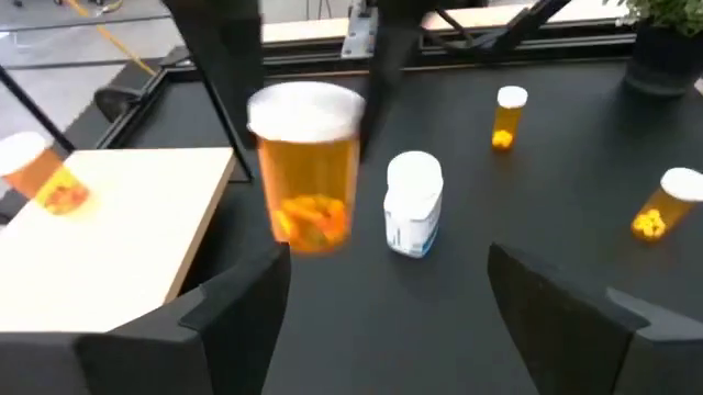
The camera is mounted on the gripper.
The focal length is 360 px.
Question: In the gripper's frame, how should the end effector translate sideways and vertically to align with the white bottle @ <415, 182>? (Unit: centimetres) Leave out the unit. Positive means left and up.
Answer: [-3.4, -2.2]

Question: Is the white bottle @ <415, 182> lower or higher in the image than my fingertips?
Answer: higher

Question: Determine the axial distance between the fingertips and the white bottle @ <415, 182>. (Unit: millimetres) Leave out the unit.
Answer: 157

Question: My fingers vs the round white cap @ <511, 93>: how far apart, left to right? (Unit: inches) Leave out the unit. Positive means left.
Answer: -5.6

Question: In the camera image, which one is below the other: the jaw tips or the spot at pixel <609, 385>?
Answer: the spot at pixel <609, 385>

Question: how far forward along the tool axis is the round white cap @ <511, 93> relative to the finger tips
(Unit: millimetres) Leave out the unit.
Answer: 265

